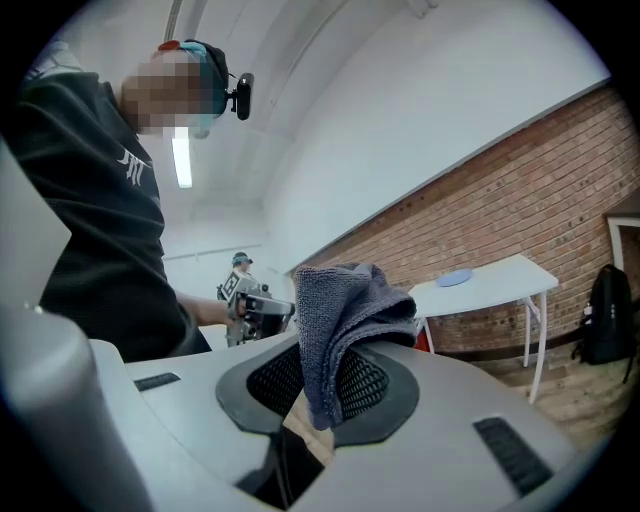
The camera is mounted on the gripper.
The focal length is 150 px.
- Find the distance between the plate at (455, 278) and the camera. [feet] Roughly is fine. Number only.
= 3
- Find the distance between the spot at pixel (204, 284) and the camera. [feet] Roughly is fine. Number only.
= 7
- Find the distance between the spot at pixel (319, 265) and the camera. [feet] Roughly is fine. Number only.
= 7
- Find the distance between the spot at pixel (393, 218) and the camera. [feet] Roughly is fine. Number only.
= 4
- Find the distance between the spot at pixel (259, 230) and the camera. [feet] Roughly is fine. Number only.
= 9
